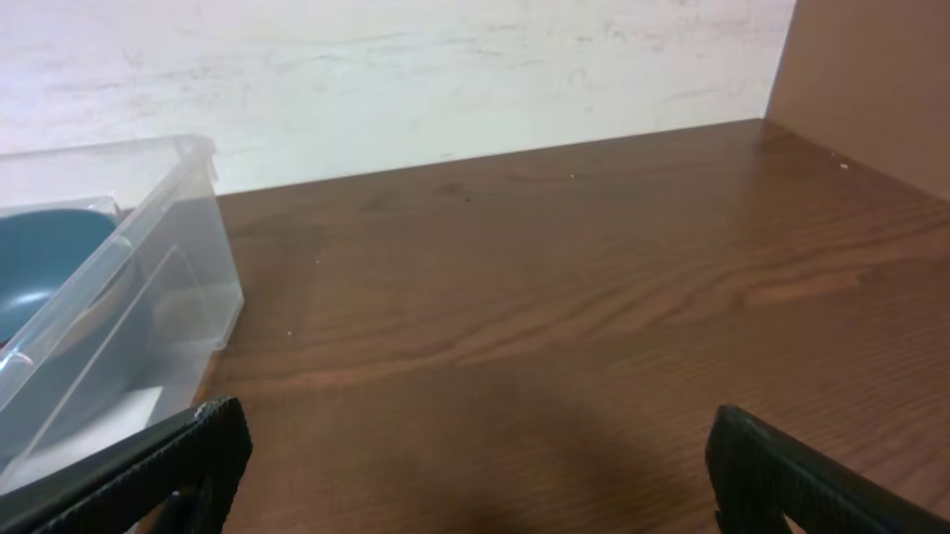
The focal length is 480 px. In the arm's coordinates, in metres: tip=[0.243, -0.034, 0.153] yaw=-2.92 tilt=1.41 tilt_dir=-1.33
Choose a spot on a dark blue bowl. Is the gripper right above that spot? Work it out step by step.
Dark blue bowl: at (42, 260)
Going straight down, the gripper lands: below the image
Error right in the image ≈ -0.325 m
Error up in the image ≈ 0.231 m
Image right, in the arm's axes = (cos(yaw), sin(yaw)) = (cos(-2.92), sin(-2.92)) = (-0.976, -0.220)
Image up, in the arm's axes = (-sin(yaw), cos(yaw)) = (0.220, -0.976)
Move = error right × image right + error up × image up = -0.325 × (-0.976, -0.220) + 0.231 × (0.220, -0.976) = (0.368, -0.154) m
New position = tip + move = (0.243, -0.034) + (0.368, -0.154) = (0.611, -0.188) m
Distance to move = √(0.368² + (-0.154)²) = 0.399 m
Lined up (within 0.02 m)? 0.399 ≥ 0.02, so no
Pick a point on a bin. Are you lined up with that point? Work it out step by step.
Bin: at (166, 309)
Going straight down, the gripper lands: below the image
Error right in the image ≈ -0.194 m
Error up in the image ≈ 0.165 m
Image right, in the arm's axes = (cos(yaw), sin(yaw)) = (cos(-2.92), sin(-2.92)) = (-0.976, -0.220)
Image up, in the arm's axes = (-sin(yaw), cos(yaw)) = (0.220, -0.976)
Move = error right × image right + error up × image up = -0.194 × (-0.976, -0.220) + 0.165 × (0.220, -0.976) = (0.226, -0.118) m
New position = tip + move = (0.243, -0.034) + (0.226, -0.118) = (0.469, -0.152) m
Distance to move = √(0.226² + (-0.118)²) = 0.255 m
Lined up (within 0.02 m)? 0.255 ≥ 0.02, so no
